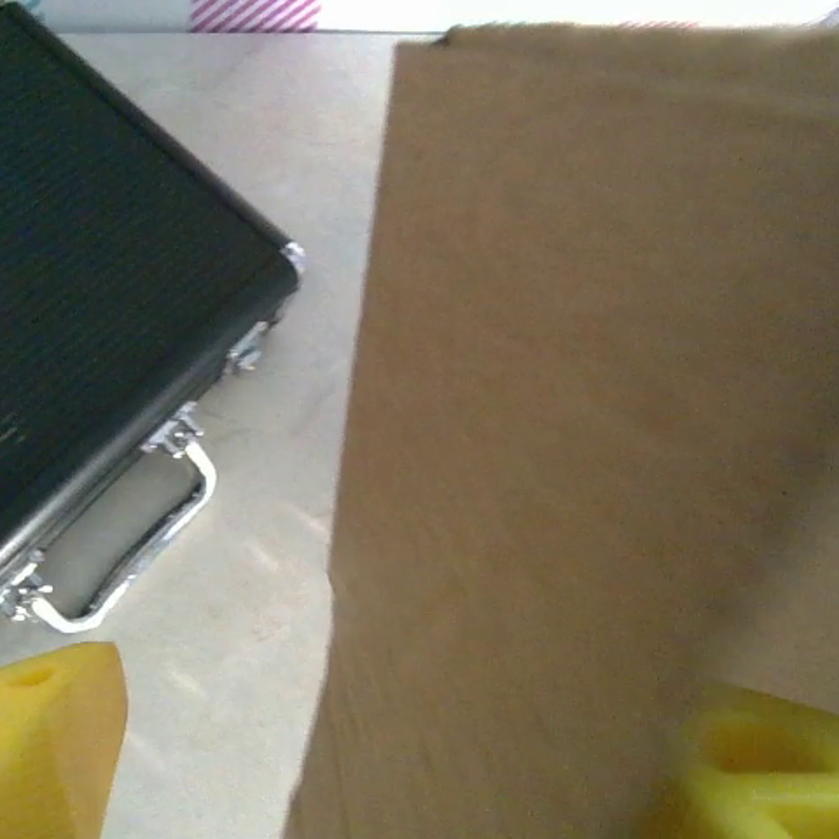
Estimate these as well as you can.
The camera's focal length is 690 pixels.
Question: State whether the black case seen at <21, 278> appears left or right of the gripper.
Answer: left

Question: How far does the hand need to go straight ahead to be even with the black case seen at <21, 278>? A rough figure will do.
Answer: approx. 21 cm

